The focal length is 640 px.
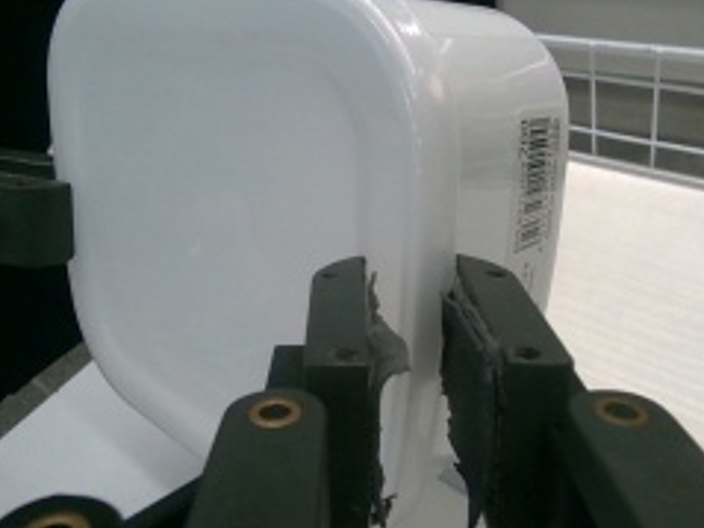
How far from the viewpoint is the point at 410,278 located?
0.105 meters

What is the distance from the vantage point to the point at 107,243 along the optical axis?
7.72 inches

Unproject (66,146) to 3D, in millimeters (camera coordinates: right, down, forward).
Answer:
(-87, -36, 196)

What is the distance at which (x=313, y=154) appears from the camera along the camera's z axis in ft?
0.410

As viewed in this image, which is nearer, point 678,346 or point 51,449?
point 678,346

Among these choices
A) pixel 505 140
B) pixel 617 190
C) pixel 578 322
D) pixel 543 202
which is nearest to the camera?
pixel 505 140

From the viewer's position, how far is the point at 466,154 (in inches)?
4.46

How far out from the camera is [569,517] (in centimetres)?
7.1

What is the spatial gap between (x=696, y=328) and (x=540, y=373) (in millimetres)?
152

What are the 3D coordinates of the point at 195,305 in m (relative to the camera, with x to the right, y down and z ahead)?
(-0.044, 0.012, 0.179)

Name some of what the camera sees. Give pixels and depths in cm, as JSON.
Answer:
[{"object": "container", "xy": [231, 154], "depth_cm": 15.2}]

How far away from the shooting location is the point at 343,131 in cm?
11.4

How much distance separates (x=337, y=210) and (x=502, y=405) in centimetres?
5.8

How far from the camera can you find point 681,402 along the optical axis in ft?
0.596

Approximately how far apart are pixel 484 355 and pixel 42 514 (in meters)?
0.051

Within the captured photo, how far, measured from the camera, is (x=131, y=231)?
0.187m

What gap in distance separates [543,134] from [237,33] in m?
0.069

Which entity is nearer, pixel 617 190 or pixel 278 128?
pixel 278 128
